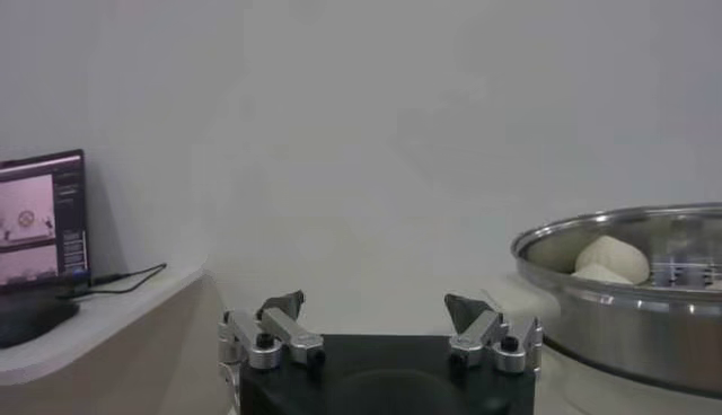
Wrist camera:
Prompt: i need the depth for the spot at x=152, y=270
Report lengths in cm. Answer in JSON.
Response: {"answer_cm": 68.4}

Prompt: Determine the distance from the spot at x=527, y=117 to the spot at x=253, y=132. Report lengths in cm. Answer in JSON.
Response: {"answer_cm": 48.0}

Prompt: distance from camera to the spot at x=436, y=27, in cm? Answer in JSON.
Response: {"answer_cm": 62.4}

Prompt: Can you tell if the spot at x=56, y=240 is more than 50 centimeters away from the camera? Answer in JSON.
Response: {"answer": true}

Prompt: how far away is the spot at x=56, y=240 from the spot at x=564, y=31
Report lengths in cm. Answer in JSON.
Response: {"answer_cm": 95.4}

